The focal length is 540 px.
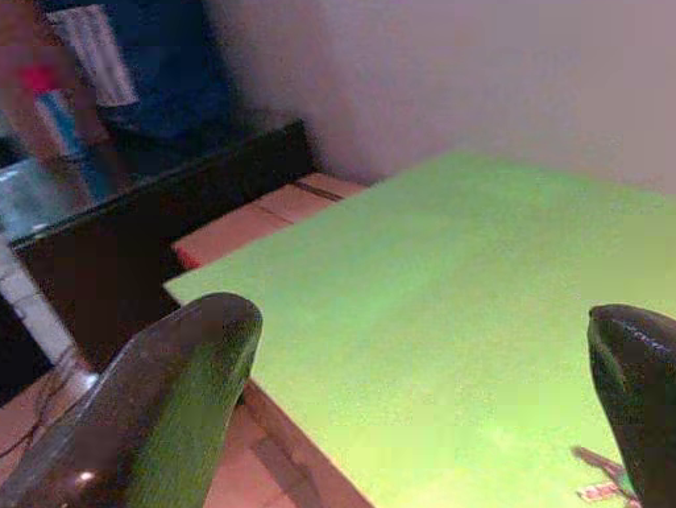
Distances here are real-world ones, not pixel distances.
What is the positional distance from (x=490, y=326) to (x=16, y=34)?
100.5 centimetres

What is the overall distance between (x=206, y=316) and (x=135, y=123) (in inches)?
41.60

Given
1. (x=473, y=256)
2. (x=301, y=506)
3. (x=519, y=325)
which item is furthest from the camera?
(x=301, y=506)

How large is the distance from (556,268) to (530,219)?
0.091m

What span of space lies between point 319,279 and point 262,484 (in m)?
0.573

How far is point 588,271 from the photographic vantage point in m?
0.448

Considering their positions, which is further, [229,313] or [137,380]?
[229,313]

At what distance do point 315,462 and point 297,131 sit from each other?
0.699m

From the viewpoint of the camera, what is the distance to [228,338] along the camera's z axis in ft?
0.288

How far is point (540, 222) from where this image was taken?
0.529 metres

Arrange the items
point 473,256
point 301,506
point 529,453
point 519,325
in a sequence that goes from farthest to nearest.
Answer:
point 301,506 → point 473,256 → point 519,325 → point 529,453

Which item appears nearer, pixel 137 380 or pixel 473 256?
pixel 137 380

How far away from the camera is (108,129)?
3.660 feet

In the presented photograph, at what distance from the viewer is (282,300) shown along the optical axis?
1.657ft

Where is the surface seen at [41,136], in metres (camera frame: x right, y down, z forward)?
(-0.569, -0.224, 1.069)

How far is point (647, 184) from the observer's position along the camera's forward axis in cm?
53.8

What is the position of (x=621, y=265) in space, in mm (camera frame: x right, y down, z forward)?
(245, 10, 444)

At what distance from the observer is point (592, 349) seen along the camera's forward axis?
0.096 metres

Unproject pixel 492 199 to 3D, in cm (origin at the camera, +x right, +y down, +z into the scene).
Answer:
(17.3, -6.0, 59.0)

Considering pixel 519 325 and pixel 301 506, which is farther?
pixel 301 506

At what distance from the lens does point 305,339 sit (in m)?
0.448

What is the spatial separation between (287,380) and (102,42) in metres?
0.822

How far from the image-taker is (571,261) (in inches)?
18.27
